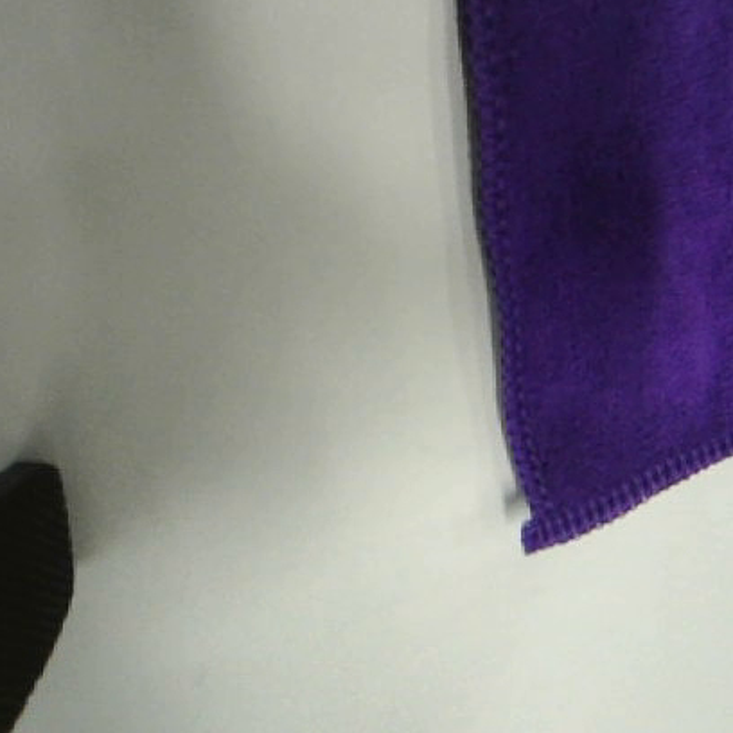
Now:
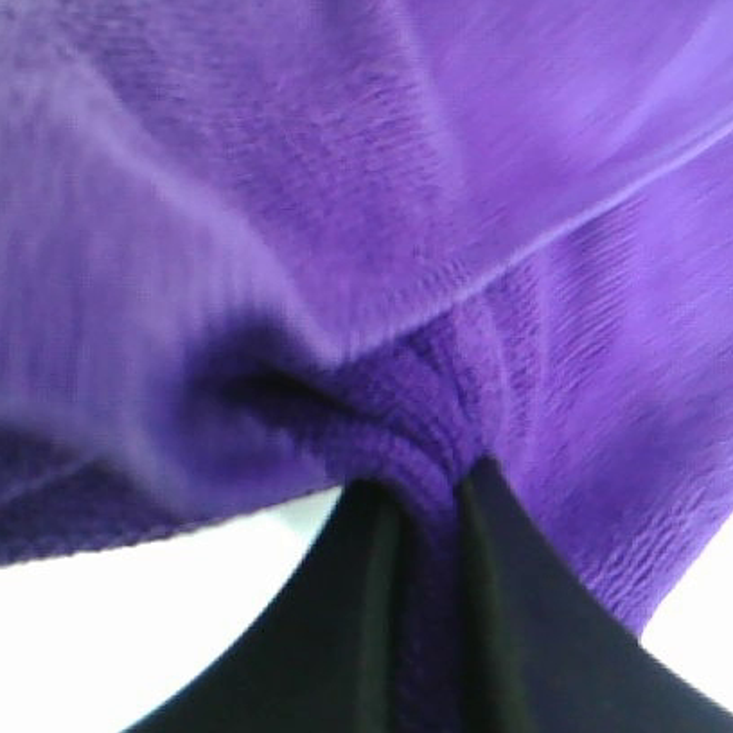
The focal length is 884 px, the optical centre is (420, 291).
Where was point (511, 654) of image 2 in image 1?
on the gripper
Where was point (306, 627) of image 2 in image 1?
on the gripper
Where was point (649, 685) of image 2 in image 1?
on the gripper
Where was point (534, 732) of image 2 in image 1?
on the gripper
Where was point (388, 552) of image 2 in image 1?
on the gripper
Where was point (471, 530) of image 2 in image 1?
on the gripper
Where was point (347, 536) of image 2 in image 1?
on the gripper
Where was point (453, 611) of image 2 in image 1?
on the gripper
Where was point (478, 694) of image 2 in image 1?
on the gripper
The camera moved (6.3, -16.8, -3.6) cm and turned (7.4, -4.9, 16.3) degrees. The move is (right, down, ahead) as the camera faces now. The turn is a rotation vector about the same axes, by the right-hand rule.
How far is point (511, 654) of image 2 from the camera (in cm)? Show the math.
Same point in image 1: it moves with the camera, so can't triangulate
Estimated depth ≈ 7.3 cm
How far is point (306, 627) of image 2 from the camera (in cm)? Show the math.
Same point in image 1: it moves with the camera, so can't triangulate
Estimated depth ≈ 7.8 cm
